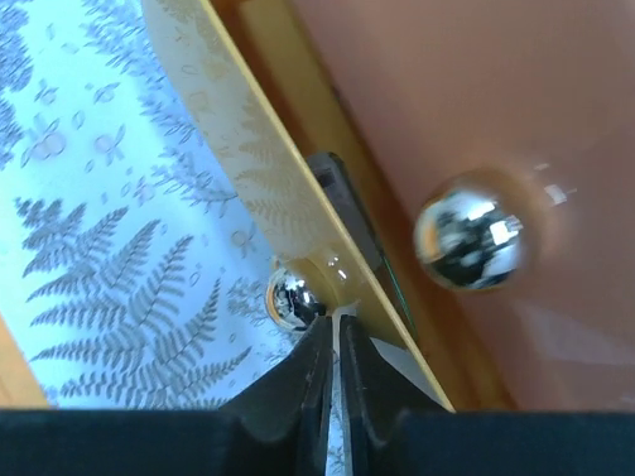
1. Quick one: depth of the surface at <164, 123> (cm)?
Its depth is about 28.4 centimetres.
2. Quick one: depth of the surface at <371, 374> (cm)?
Its depth is about 9.3 centimetres.
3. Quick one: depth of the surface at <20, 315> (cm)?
Its depth is about 25.8 centimetres.
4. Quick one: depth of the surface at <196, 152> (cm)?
Its depth is about 28.7 centimetres.
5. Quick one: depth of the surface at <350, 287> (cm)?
Its depth is about 13.7 centimetres.
